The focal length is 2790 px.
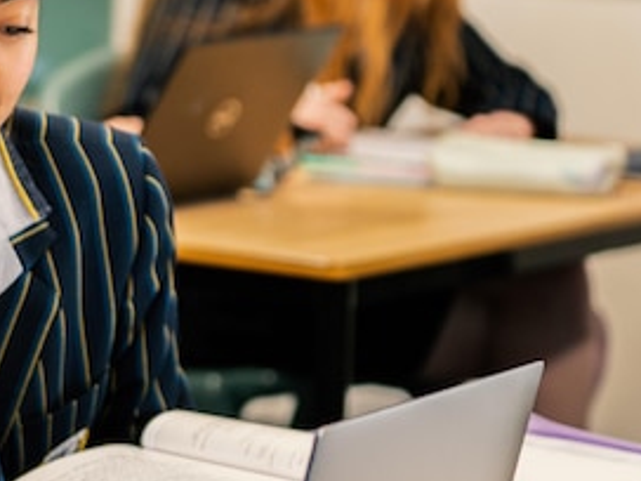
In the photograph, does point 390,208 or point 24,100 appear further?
point 24,100

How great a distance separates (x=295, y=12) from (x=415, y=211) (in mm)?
616

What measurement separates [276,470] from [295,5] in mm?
2204

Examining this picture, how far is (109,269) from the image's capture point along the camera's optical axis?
102 inches

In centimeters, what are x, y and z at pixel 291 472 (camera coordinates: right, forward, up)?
(-3, 238, -20)

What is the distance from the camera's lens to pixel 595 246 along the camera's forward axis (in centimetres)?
406

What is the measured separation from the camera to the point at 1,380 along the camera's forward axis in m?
2.52

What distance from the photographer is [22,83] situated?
2428mm

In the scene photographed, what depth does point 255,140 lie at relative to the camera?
403cm

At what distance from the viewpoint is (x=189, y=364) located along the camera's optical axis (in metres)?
3.88

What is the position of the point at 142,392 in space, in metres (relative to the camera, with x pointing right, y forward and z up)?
(-0.17, 2.62, -0.14)

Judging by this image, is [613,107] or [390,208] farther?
[613,107]

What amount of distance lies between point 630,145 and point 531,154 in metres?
0.64

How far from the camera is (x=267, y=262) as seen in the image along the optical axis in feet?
11.8

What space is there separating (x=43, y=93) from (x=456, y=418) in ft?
8.18

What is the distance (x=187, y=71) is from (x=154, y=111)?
0.08 m

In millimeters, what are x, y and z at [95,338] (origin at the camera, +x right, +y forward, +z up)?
(-209, 2586, -91)

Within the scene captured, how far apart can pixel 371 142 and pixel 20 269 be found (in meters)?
1.92

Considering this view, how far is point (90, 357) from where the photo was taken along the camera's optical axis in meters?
2.59

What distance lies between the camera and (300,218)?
3899 mm
